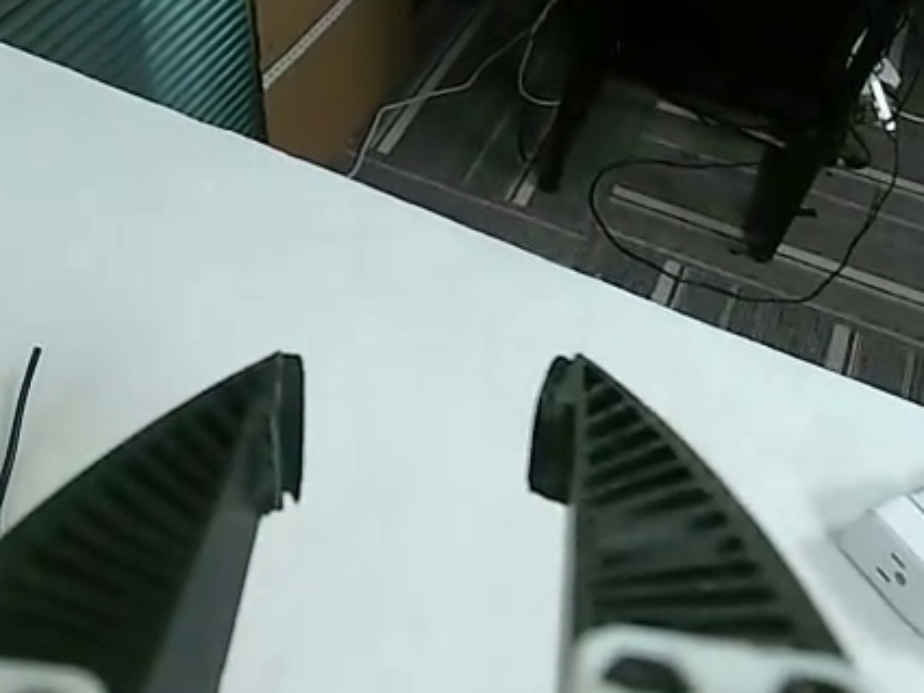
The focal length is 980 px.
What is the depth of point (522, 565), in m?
0.397
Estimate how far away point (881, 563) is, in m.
0.379
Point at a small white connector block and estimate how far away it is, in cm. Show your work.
Position in the image: (894, 544)
Endpoints: (891, 499), (910, 624)
Size in pixels = sqrt((910 - 891)^2 + (624 - 499)^2) = 126 px
True size ≈ 4.6 cm
Depth = focal length * true size / size in pixels = 980 * 4.6 / 126 = 35.8 cm
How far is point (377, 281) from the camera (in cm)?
48.7
